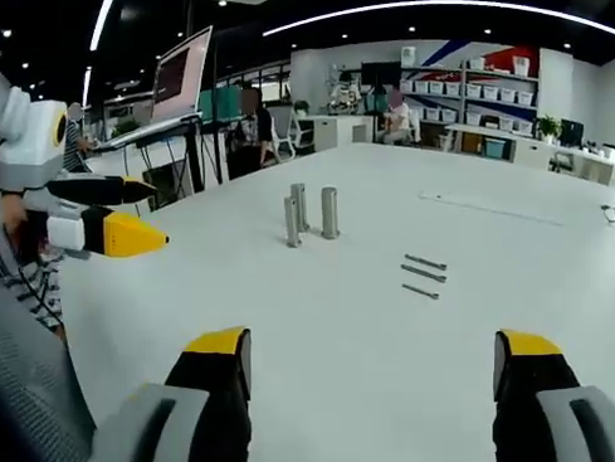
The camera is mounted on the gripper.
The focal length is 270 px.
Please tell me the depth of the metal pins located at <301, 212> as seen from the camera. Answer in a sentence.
The metal pins located at <301, 212> appears at a camera distance of 37.2 cm.

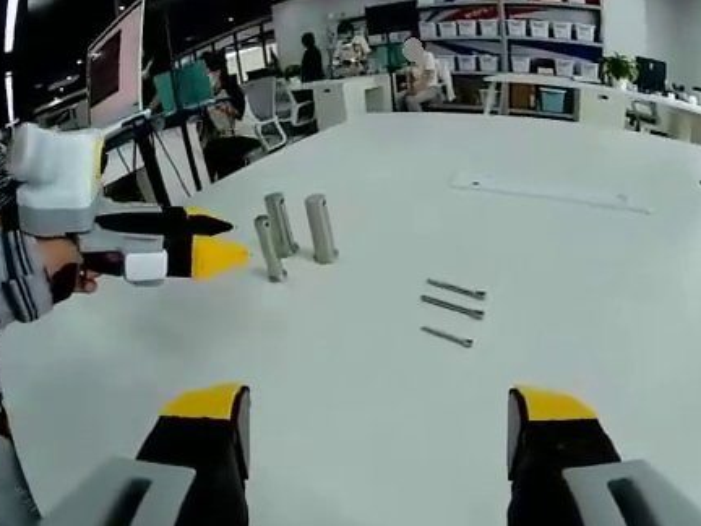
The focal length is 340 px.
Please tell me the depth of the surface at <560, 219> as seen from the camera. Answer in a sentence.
The surface at <560, 219> appears at a camera distance of 34.4 cm.

